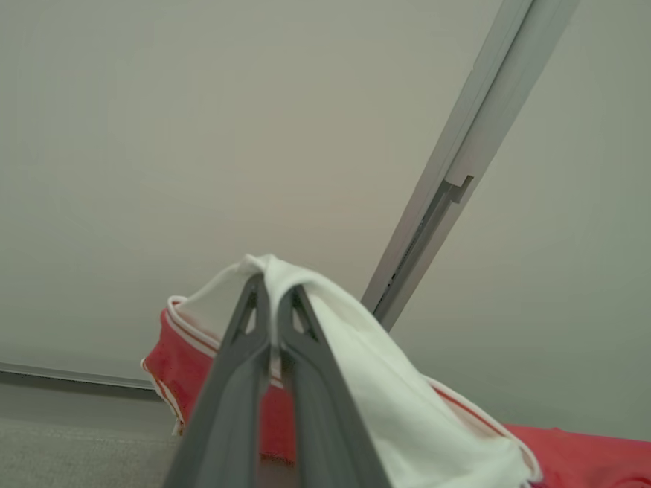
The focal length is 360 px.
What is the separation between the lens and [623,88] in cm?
39.0

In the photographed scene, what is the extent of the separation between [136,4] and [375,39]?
7.70 inches

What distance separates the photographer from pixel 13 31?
10.10 inches

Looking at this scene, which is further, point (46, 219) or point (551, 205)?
point (551, 205)

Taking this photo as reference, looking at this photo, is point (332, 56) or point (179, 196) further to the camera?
point (179, 196)

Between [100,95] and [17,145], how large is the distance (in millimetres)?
94

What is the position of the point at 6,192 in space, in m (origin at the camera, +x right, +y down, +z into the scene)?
(-0.311, -0.052, 0.318)

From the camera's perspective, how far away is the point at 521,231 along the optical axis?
0.460 meters

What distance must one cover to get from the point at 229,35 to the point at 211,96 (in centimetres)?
5.0

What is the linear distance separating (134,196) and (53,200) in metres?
0.081

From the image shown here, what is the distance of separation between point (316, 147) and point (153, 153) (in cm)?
15.5

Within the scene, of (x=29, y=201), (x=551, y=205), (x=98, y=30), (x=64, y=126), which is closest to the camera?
(x=98, y=30)

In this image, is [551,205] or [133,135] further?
[551,205]

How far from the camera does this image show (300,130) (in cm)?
34.4

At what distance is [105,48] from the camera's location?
278mm

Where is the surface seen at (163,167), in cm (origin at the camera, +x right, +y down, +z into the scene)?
(-15.5, -7.4, 33.7)

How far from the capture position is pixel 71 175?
322 mm

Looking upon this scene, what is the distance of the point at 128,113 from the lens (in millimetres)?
306

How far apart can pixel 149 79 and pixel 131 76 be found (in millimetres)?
15

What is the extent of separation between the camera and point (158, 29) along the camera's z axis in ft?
0.921

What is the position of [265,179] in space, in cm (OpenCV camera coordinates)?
(-6.1, -6.4, 36.4)

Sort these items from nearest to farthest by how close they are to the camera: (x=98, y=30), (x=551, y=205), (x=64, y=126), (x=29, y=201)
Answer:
(x=98, y=30) < (x=64, y=126) < (x=29, y=201) < (x=551, y=205)

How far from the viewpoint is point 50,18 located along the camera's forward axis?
0.259 meters
